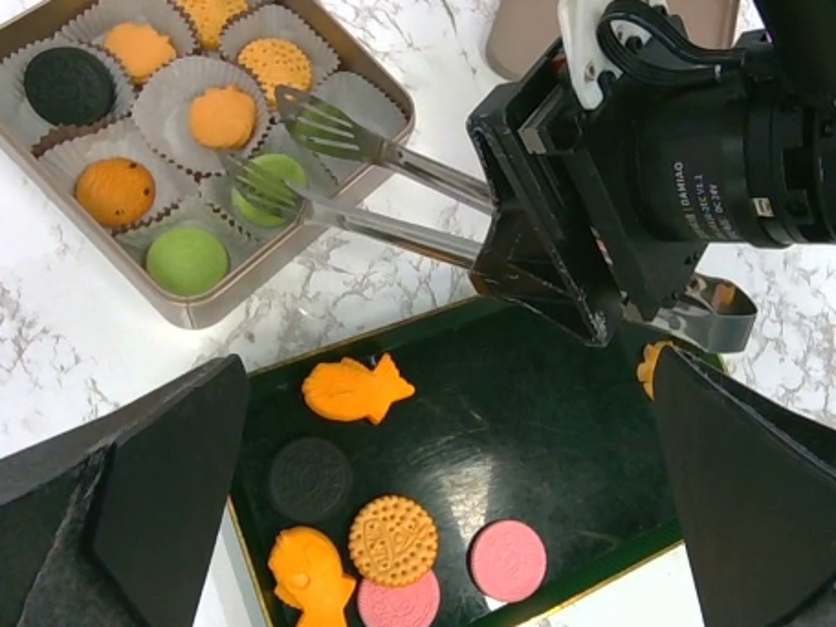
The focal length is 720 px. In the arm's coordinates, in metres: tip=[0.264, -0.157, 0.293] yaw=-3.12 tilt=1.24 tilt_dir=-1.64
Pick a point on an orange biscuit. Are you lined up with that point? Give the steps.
Orange biscuit: pixel (393, 530)
Going straight down, the gripper lands at: (331, 478)
Offset right in the picture: about 0.035 m
Offset up in the picture: about -0.027 m
Picture right, in the arm's axes = (cos(yaw), sin(yaw)) = (cos(-3.12), sin(-3.12)) = (-1.000, -0.022)
Picture up, in the arm's axes = (-sin(yaw), cos(yaw)) = (0.022, -1.000)
Move = offset right * picture right + offset up * picture up = 0.035 * (-1.000, -0.022) + (-0.027) * (0.022, -1.000) = (-0.036, 0.026) m
Target = tip + move = (0.264, -0.157) + (-0.036, 0.026) = (0.228, -0.131) m
Length of the move = sqrt((-0.036)^2 + 0.026^2) = 0.044 m
Lined up (within 0.02 m)? 0.044 >= 0.02, so no
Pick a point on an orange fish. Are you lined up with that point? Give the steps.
Orange fish: pixel (343, 393)
Going straight down, the gripper lands at: (331, 478)
Offset right in the picture: about 0.004 m
Offset up in the picture: about 0.046 m
Picture right, in the arm's axes = (cos(yaw), sin(yaw)) = (cos(-3.12), sin(-3.12)) = (-1.000, -0.022)
Picture up, in the arm's axes = (-sin(yaw), cos(yaw)) = (0.022, -1.000)
Move = offset right * picture right + offset up * picture up = 0.004 * (-1.000, -0.022) + 0.046 * (0.022, -1.000) = (-0.003, -0.046) m
Target = tip + move = (0.264, -0.157) + (-0.003, -0.046) = (0.261, -0.203) m
Length of the move = sqrt((-0.003)^2 + (-0.046)^2) = 0.046 m
Lined up (within 0.02 m)? 0.046 >= 0.02, so no
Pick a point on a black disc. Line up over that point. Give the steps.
Black disc: pixel (310, 475)
Going straight down, the gripper lands at: (331, 478)
Offset right in the picture: about -0.011 m
Offset up in the picture: about 0.002 m
Picture right, in the arm's axes = (cos(yaw), sin(yaw)) = (cos(-3.12), sin(-3.12)) = (-1.000, -0.022)
Picture up, in the arm's axes = (-sin(yaw), cos(yaw)) = (0.022, -1.000)
Move = offset right * picture right + offset up * picture up = -0.011 * (-1.000, -0.022) + 0.002 * (0.022, -1.000) = (0.011, -0.002) m
Target = tip + move = (0.264, -0.157) + (0.011, -0.002) = (0.275, -0.159) m
Length of the move = sqrt(0.011^2 + (-0.002)^2) = 0.011 m
Lined up to begin with (within 0.02 m)? 0.011 < 0.02, so yes
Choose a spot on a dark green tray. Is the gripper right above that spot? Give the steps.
Dark green tray: pixel (527, 424)
Going straight down, the gripper lands at: (331, 478)
Offset right in the picture: about 0.119 m
Offset up in the picture: about 0.035 m
Picture right, in the arm's axes = (cos(yaw), sin(yaw)) = (cos(-3.12), sin(-3.12)) = (-1.000, -0.022)
Picture up, in the arm's axes = (-sin(yaw), cos(yaw)) = (0.022, -1.000)
Move = offset right * picture right + offset up * picture up = 0.119 * (-1.000, -0.022) + 0.035 * (0.022, -1.000) = (-0.118, -0.038) m
Target = tip + move = (0.264, -0.157) + (-0.118, -0.038) = (0.146, -0.195) m
Length of the move = sqrt((-0.118)^2 + (-0.038)^2) = 0.124 m
Lined up (within 0.02 m)? 0.124 >= 0.02, so no
